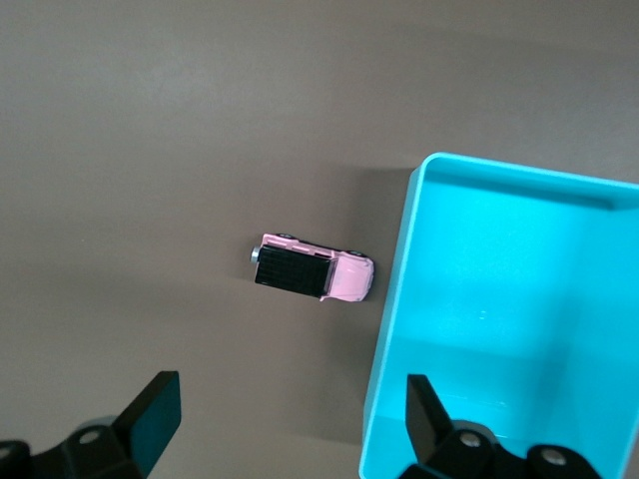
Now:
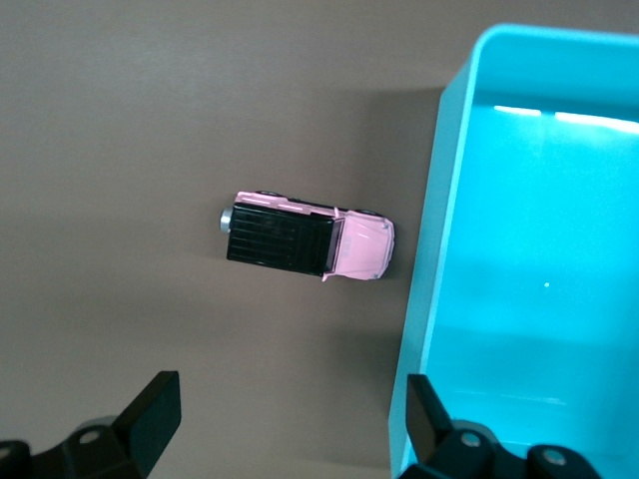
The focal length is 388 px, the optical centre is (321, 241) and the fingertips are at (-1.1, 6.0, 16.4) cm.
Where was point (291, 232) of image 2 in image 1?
[301, 267]
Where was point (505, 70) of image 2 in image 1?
[451, 168]
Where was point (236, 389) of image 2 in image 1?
[247, 377]
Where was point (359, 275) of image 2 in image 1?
[347, 298]
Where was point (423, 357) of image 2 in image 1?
[383, 362]
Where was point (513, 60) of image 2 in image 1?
[454, 165]
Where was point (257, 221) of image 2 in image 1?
[277, 257]
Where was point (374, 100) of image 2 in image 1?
[364, 174]
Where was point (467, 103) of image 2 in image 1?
[417, 193]
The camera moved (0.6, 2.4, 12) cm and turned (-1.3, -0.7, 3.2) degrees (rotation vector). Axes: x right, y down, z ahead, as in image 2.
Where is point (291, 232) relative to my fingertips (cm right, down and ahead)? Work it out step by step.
In image 1: (301, 267)
Lens distortion: small
Without the rotation = (301, 267) rotated by (1.3, 0.7, -3.2) degrees = (307, 259)
Parallax in y = 259 − 232 = 27 px
Pixels from centre = 259 − 241 = 18 px
Depth = (focal length × move down − pixels from centre × move ahead) / parallax = (388 × 2.4 − 18 × 12) / 27 = (931.2 − 216) / 27 = 715.2 / 27 = 26.5 cm
Right of the camera = (x − centre x) × depth / focal length = (291 − 321) × 26.5 / 388 = -2.0 cm
Down from the camera = (y − centre y) × depth / focal length = (232 − 241) × 26.5 / 388 = -0.6 cm
Offset = (right, down, depth) − fingertips = (-2.0, -0.6, 26.5) − (-1.1, 6.0, 16.4) = (-0.9, -6.6, 10.1) cm
Between the fingers? no
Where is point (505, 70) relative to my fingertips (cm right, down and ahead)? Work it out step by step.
In image 1: (451, 168)
Lens distortion: small
Without the rotation = (451, 168) rotated by (1.3, 0.7, -3.2) degrees = (452, 151)
Parallax in y = 151 − 70 = 81 px
Pixels from centre = 151 − 241 = -90 px
Depth = (focal length × move down − pixels from centre × move ahead) / parallax = (388 × 2.4 − (-90) × 12) / 81 = (931.2 − (-1080)) / 81 = 2011.2 / 81 = 24.8 cm
Right of the camera ≈ 11.9 cm
Down from the camera ≈ -11.1 cm
Offset = (right, down, depth) − fingertips = (11.9, -11.1, 24.8) − (-1.1, 6.0, 16.4) = (13.0, -17.1, 8.4) cm
Between the fingers? no
